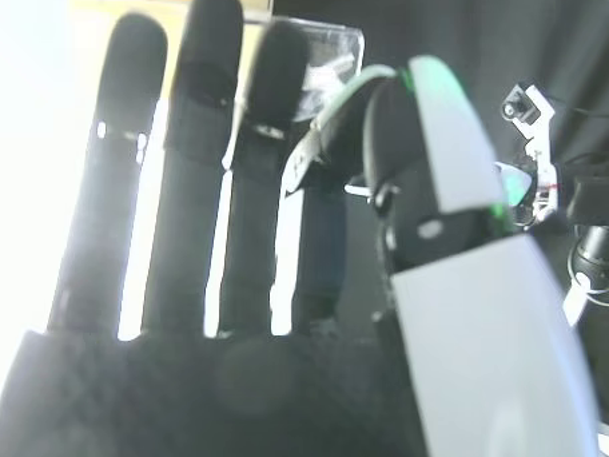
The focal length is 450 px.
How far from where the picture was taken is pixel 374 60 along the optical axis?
3.171 feet

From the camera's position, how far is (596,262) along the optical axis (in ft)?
1.733

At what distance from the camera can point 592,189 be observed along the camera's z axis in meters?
0.475

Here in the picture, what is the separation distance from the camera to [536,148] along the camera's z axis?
20.19 inches

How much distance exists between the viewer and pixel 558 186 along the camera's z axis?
0.487 m
